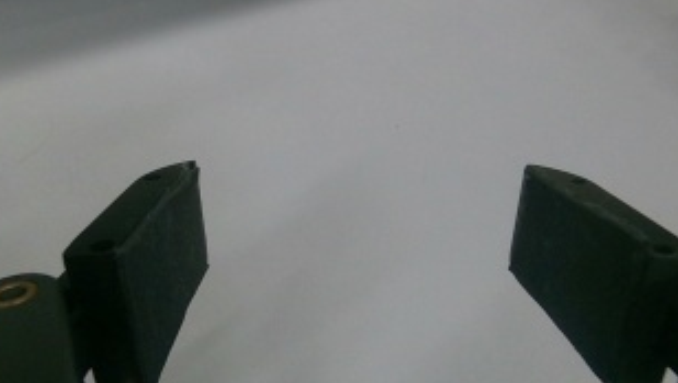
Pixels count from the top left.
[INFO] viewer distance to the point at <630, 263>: 7.7 cm
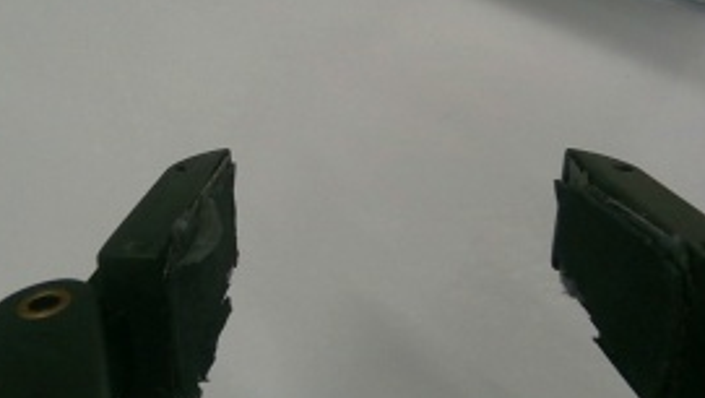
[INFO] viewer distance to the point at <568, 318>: 16.6 cm
